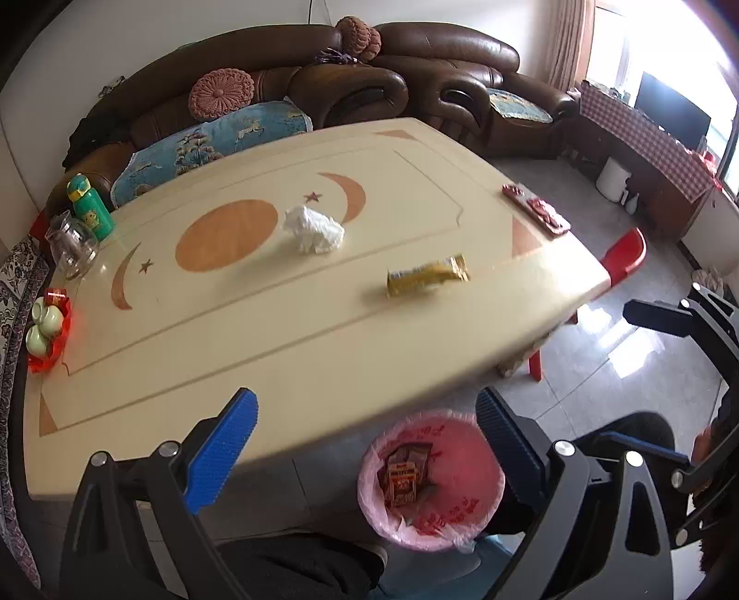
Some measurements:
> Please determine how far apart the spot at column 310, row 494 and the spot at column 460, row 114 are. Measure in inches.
Roughly 68.2in in a straight line.
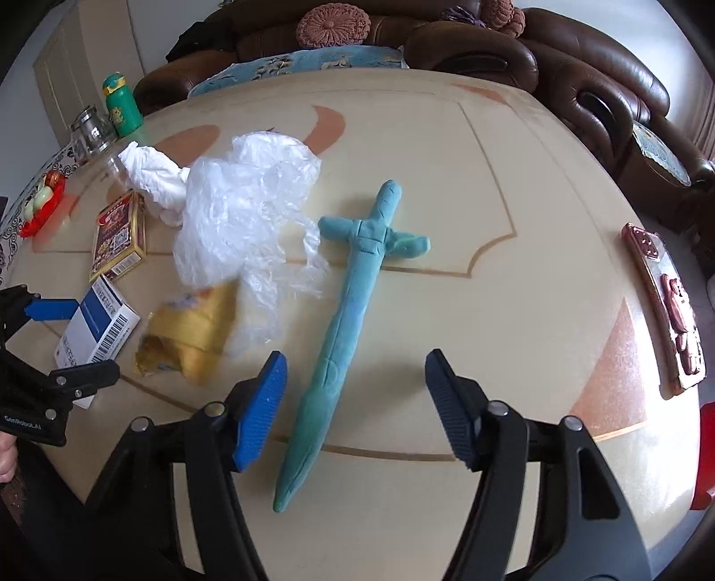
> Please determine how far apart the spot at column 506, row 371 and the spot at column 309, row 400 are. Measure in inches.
Roughly 3.8in in a straight line.
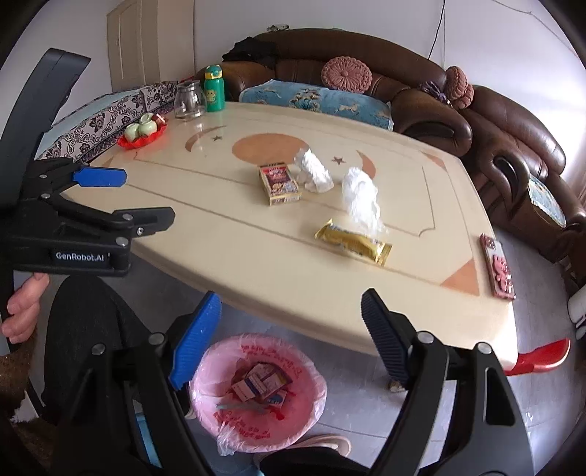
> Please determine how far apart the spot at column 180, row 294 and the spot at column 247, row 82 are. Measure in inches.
Roughly 53.4in in a straight line.
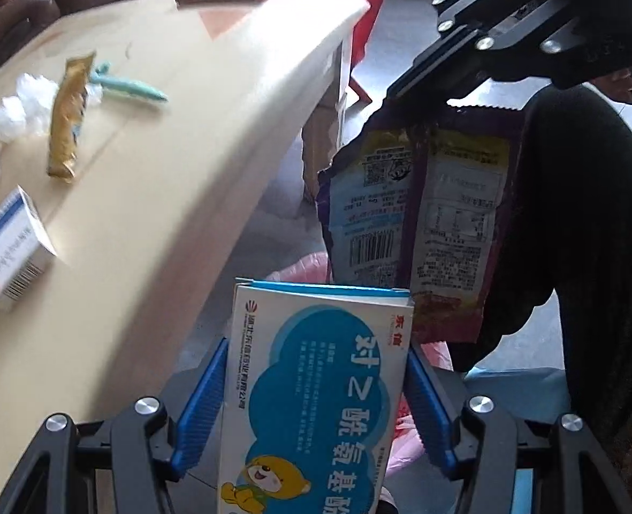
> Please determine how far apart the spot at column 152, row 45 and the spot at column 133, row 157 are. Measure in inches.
Roughly 8.6in in a straight line.
